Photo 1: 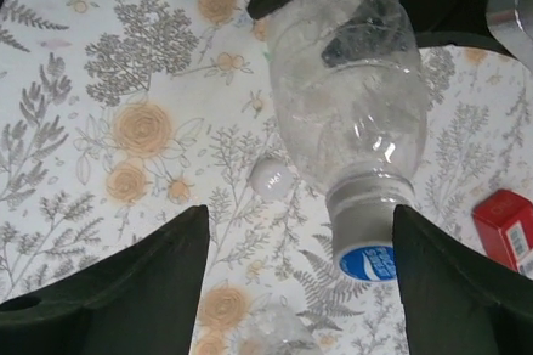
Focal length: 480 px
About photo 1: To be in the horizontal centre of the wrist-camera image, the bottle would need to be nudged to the left.
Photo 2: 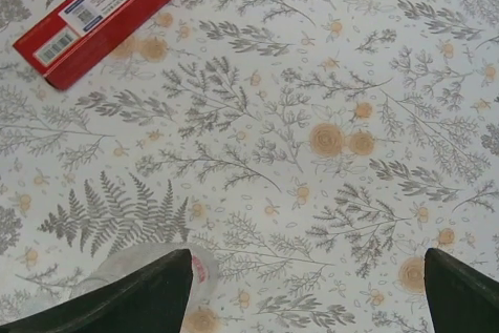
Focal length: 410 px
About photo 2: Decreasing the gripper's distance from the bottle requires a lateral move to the left.
